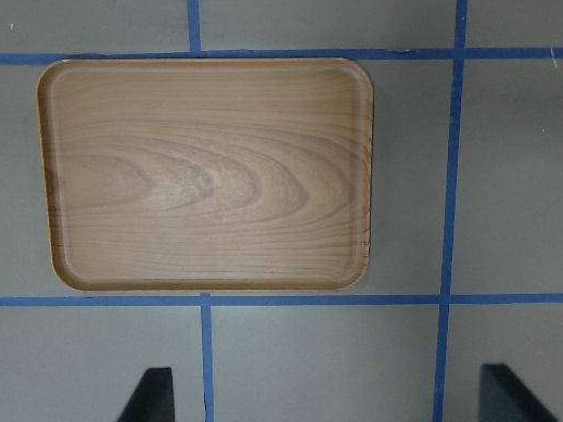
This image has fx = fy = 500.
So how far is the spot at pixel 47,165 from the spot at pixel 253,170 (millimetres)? 196 millimetres
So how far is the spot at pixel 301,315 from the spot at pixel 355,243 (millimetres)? 93 millimetres
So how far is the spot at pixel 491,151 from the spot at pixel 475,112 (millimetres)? 41 millimetres
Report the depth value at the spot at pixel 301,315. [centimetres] 51.6 centimetres
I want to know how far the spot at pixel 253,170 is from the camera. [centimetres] 48.2 centimetres
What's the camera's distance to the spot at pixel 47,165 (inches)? 18.9 inches
